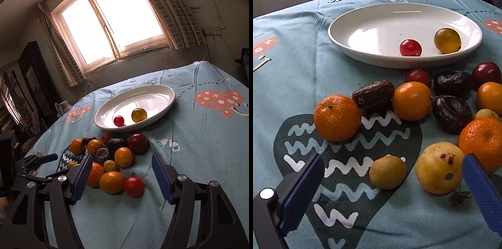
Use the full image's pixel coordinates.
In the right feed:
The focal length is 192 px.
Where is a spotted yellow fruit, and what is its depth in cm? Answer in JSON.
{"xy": [439, 168], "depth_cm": 12.0}
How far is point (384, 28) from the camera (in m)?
0.341
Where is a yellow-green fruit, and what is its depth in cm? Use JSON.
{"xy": [447, 41], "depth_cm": 24.6}
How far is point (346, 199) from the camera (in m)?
0.131
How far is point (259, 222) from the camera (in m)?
0.047
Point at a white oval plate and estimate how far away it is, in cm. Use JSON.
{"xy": [361, 29], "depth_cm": 33.9}
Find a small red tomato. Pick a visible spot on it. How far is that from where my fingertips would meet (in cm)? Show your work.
Where the fingertips would meet: pixel (391, 152), depth ~ 13.1 cm
Small red tomato: pixel (410, 48), depth ~ 24.4 cm
Forward = object depth - fingertip depth = 24.4 - 13.1 = 11.3 cm
Right of the fingertips ~ 2.4 cm
Down from the fingertips ~ -10.6 cm
Total distance = sqrt(forward**2 + right**2 + down**2) = sqrt(11.3**2 + 2.4**2 + (-10.6)**2) = 15.7 cm
